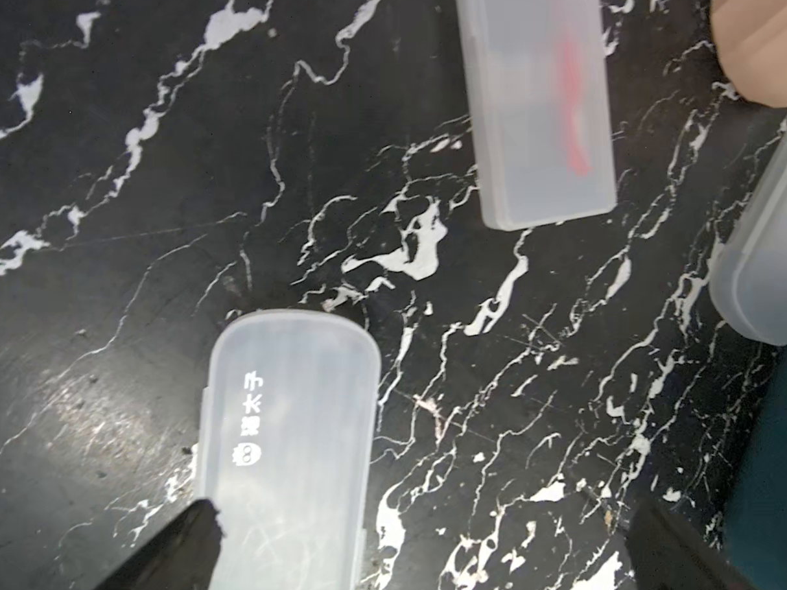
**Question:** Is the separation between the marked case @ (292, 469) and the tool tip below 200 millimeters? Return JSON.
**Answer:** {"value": true}

